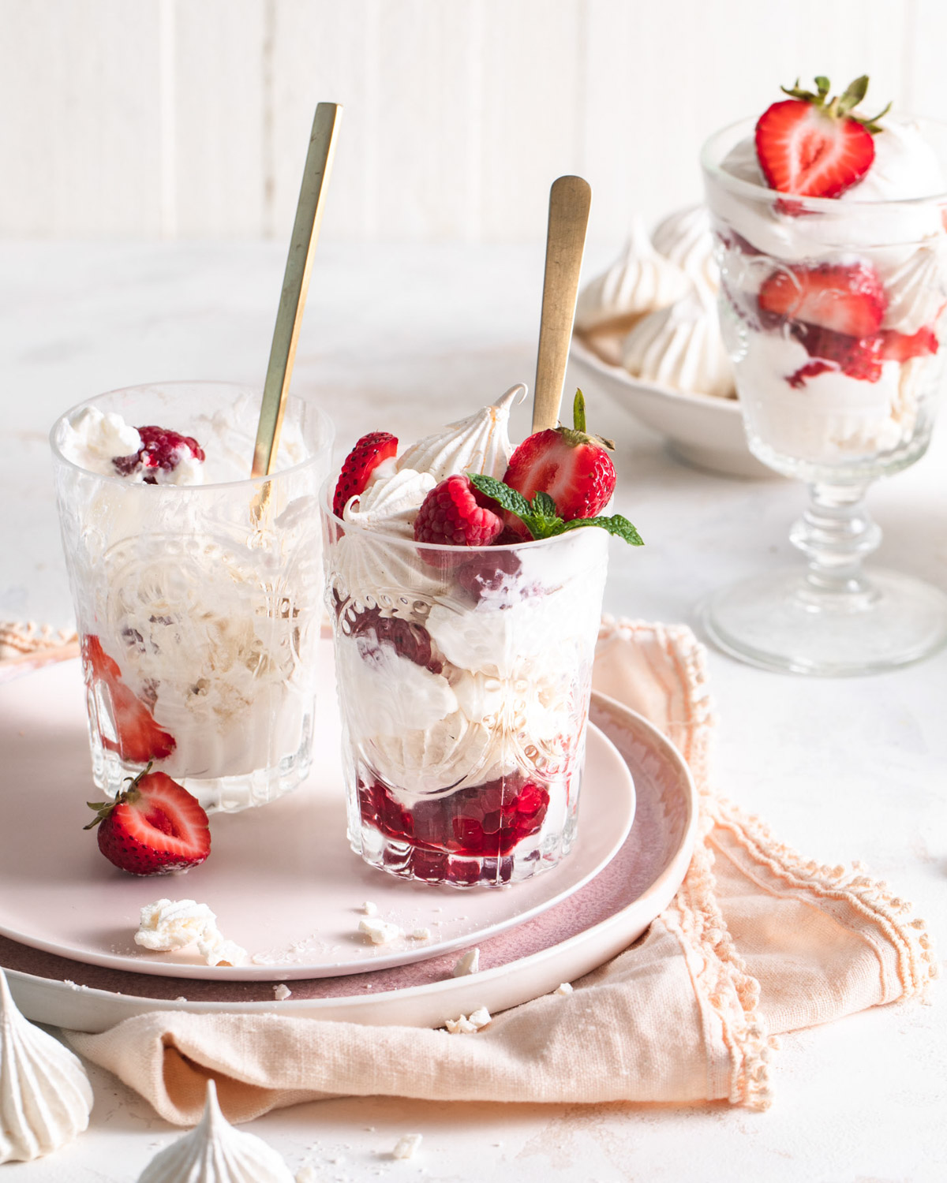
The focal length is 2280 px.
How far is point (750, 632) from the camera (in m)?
0.87
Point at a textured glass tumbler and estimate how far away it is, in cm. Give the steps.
Position in the image: (200, 598)
Edge pixels: (193, 382), (207, 808)
Size in pixels = sqrt((207 - 193)**2 + (808 - 382)**2) = 426 px
True size ~ 12.8 cm
Depth = focal length * true size / size in pixels = 2280 * 12.8 / 426 = 68.5 cm
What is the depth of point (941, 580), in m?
0.92
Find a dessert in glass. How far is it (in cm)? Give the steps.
Position in the image: (466, 643)
Edge pixels: (454, 884), (483, 408)
Size in pixels = sqrt((483 - 454)**2 + (884 - 408)**2) = 477 px
True size ~ 13.3 cm
Depth = focal length * true size / size in pixels = 2280 * 13.3 / 477 = 63.6 cm
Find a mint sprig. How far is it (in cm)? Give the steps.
Position in the image: (548, 513)
Edge pixels: (471, 484), (643, 542)
Size in pixels = sqrt((643 - 471)**2 + (542 - 484)**2) = 182 px
True size ~ 4.9 cm
Depth = focal length * true size / size in pixels = 2280 * 4.9 / 182 = 61.4 cm
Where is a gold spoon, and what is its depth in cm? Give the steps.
Position in the image: (297, 284)
Edge pixels: (258, 475), (329, 103)
Size in pixels = sqrt((329 - 258)**2 + (475 - 103)**2) = 379 px
True size ~ 11.1 cm
Depth = focal length * true size / size in pixels = 2280 * 11.1 / 379 = 66.8 cm
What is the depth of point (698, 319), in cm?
96.9
